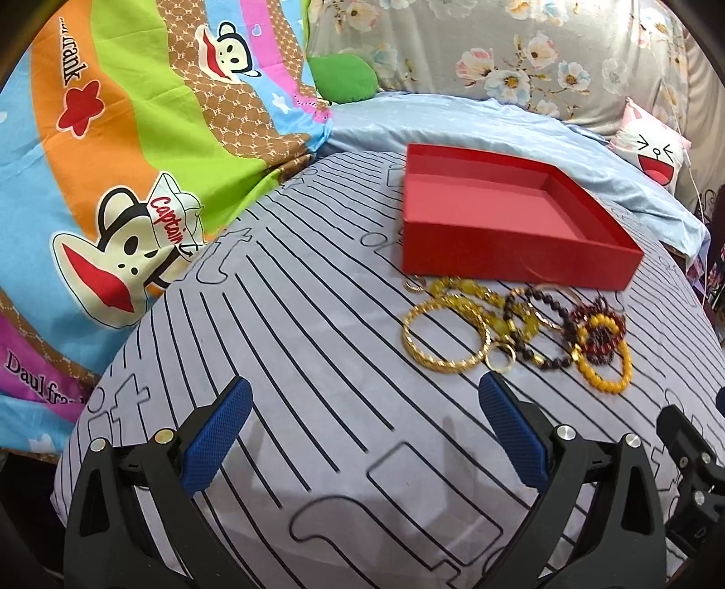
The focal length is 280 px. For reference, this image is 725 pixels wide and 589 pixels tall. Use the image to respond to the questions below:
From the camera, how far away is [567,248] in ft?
0.579

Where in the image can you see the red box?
(512,227)

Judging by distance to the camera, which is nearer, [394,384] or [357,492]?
[357,492]

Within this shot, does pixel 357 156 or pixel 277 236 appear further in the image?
pixel 357 156

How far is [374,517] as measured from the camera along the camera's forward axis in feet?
0.338

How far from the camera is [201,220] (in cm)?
33.1

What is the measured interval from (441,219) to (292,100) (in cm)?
53.0

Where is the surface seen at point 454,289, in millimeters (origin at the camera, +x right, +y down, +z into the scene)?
(73, -4, 214)

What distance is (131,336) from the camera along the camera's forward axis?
0.187 meters

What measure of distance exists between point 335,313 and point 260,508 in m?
0.140

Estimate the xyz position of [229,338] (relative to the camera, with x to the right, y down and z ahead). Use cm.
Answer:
(-9.8, 3.2, 18.6)

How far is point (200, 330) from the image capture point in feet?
0.629

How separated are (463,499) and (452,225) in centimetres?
17.1

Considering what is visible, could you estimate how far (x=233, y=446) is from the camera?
0.130 meters

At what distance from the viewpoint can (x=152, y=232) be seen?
265 millimetres

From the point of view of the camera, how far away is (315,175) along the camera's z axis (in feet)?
1.361

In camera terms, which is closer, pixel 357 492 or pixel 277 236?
pixel 357 492

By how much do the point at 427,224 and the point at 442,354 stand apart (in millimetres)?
89
